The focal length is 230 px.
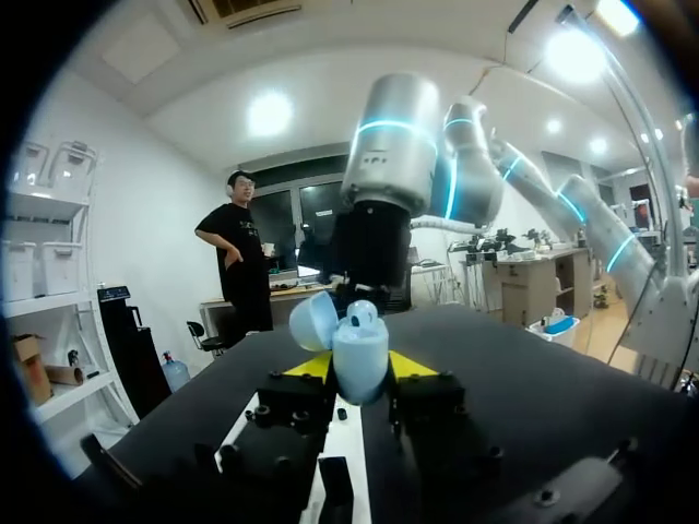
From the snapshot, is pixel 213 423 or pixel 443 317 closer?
pixel 213 423

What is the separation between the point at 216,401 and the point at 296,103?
7.810 ft

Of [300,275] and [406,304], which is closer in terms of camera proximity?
[406,304]

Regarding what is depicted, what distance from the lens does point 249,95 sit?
146.7 centimetres

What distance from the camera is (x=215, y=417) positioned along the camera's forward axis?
0.715ft

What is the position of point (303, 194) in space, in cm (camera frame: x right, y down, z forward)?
(-74.8, -95.0, 286.7)

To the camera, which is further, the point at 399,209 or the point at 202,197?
the point at 202,197

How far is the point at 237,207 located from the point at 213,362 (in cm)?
112.2

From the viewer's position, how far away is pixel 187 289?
5.927ft

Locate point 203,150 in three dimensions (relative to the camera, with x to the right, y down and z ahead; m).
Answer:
(-1.846, -1.382, 1.993)

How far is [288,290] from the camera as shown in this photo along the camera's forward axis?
7.142 ft

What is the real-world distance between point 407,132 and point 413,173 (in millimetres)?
46

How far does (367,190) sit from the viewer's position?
8.02 inches

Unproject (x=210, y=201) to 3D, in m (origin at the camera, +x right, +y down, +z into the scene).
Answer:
(-1.878, -0.822, 2.361)

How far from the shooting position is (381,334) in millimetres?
100

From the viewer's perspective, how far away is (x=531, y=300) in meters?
1.321

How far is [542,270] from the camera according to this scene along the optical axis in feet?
4.267

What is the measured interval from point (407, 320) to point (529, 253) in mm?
1431

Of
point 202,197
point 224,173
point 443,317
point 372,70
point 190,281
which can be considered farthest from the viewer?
point 224,173

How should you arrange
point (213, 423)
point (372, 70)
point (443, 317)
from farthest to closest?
point (372, 70) → point (443, 317) → point (213, 423)

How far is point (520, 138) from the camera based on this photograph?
2.407m

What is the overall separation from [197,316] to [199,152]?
1.888m

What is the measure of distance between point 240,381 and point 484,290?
2255mm
